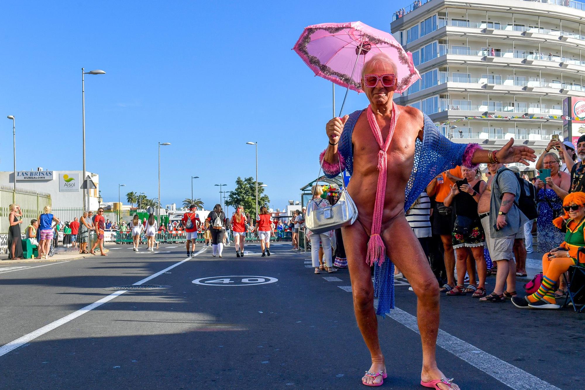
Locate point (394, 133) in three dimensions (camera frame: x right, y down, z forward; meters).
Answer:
(0.70, -0.42, 3.86)

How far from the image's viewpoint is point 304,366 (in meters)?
4.17

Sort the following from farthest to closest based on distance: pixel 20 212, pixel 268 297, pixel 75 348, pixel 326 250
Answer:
pixel 20 212
pixel 326 250
pixel 268 297
pixel 75 348

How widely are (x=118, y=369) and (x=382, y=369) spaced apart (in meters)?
1.93

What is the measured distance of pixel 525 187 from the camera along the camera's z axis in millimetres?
7957

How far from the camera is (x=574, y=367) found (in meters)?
4.03

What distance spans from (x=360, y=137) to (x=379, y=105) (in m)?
0.25

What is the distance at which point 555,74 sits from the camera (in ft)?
220

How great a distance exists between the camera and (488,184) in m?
7.98

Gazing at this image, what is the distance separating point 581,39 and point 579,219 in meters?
70.5

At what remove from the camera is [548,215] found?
9.79 meters

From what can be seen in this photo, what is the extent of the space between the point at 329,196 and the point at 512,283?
5823mm

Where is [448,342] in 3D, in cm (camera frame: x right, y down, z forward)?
(134, 127, 487)

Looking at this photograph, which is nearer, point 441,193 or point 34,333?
point 34,333

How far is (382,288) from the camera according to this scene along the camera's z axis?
398cm

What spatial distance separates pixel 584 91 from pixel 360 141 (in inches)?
2925

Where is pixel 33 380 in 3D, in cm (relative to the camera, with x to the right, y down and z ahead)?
(-178, 128, 388)

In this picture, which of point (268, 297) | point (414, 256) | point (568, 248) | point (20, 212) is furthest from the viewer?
point (20, 212)

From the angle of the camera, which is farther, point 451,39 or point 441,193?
point 451,39

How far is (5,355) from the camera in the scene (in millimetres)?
4602

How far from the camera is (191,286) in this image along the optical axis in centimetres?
984

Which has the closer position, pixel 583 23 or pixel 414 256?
pixel 414 256

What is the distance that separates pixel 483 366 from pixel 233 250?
23.2 meters
